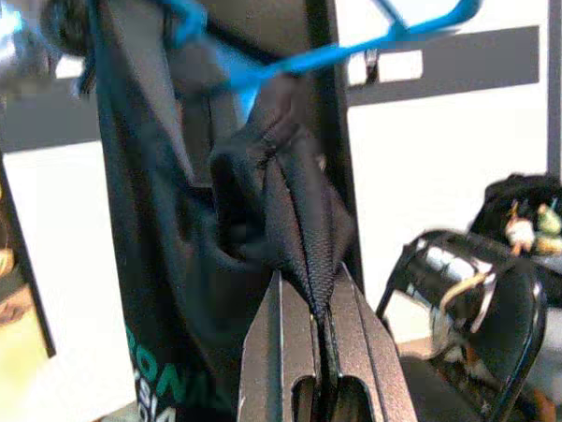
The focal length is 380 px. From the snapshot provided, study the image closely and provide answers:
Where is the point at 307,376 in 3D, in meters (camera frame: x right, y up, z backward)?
(0.004, -0.028, -0.065)

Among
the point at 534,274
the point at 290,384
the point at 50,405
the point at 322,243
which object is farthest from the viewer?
the point at 50,405

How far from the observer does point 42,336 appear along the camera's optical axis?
1184 mm

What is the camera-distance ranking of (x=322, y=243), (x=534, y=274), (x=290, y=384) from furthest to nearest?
(x=534, y=274) > (x=322, y=243) > (x=290, y=384)

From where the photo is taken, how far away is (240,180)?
0.113 m

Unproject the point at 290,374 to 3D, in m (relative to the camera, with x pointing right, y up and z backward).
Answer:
(0.002, -0.028, -0.064)

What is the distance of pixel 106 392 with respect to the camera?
880mm

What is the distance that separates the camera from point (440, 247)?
0.753 meters

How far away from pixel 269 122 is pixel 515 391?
0.614 metres

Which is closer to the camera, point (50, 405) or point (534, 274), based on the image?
point (534, 274)

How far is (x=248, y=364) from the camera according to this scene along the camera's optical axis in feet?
0.226

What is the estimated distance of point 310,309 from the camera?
79 mm

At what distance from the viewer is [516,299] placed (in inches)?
22.74

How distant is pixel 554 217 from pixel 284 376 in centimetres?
134.4

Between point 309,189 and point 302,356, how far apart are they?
0.046 meters

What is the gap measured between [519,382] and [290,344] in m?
0.622

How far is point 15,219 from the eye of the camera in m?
1.116

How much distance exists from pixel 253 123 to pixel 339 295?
0.063 meters

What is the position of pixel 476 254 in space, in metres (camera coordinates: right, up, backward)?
(0.352, -0.077, -0.686)

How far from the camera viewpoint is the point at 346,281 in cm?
8.6

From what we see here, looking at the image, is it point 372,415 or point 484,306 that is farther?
point 484,306

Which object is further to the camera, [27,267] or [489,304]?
[27,267]

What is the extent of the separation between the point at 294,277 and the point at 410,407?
1.30 inches
